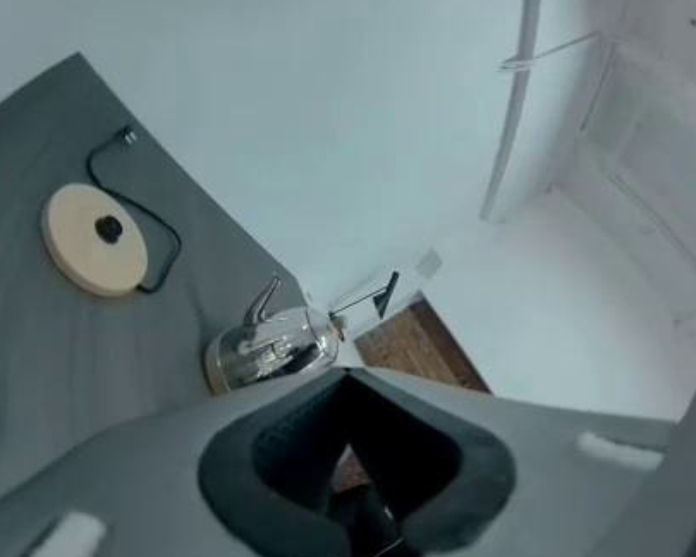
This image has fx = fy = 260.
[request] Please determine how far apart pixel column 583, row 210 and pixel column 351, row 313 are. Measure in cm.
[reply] approx 228.5 centimetres
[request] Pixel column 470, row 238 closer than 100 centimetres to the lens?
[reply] No.
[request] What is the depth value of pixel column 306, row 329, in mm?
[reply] It's 397 millimetres away.
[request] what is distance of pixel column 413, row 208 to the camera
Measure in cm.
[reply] Roughly 131.9 centimetres from the viewpoint.
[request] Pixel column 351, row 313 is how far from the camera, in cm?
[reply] Maybe 178.0 centimetres.
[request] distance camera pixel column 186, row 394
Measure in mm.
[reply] I'd say 299 millimetres.
